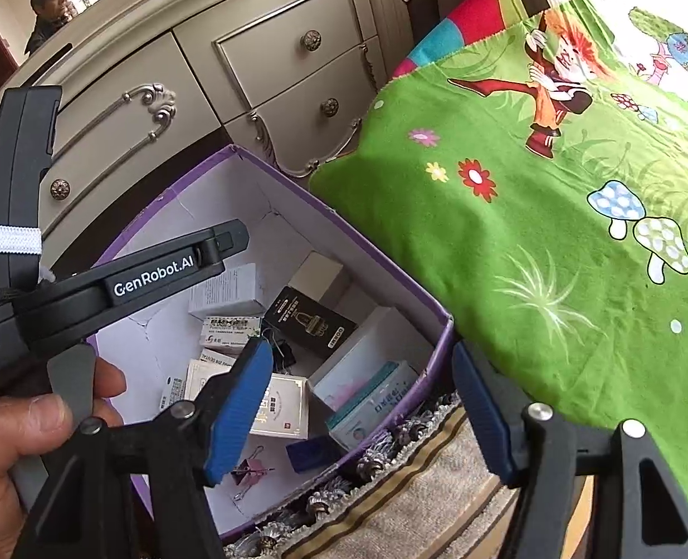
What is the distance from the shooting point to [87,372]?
95mm

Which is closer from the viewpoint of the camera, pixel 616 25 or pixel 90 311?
pixel 90 311

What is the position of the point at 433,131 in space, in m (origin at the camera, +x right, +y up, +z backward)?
(0.066, 0.109, -0.232)

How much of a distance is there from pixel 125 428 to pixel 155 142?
1.303 feet

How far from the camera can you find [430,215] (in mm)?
211

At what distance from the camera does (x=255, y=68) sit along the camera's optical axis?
1.147 ft

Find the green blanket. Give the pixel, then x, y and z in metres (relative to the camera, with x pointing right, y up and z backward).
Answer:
(552, 239), at (0.137, 0.025, -0.195)

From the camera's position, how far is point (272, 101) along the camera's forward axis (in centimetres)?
39.5

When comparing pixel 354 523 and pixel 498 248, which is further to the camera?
pixel 498 248

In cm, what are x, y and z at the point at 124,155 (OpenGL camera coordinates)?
(-27.8, 14.8, -34.4)

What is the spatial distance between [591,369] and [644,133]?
26.3 cm

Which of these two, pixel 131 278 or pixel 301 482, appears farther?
pixel 301 482

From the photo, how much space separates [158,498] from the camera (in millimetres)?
49

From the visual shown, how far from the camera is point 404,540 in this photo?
106mm

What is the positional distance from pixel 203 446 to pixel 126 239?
33.6 cm

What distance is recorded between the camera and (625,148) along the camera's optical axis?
21.6cm

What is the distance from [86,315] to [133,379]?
0.27 metres

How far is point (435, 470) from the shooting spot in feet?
0.44
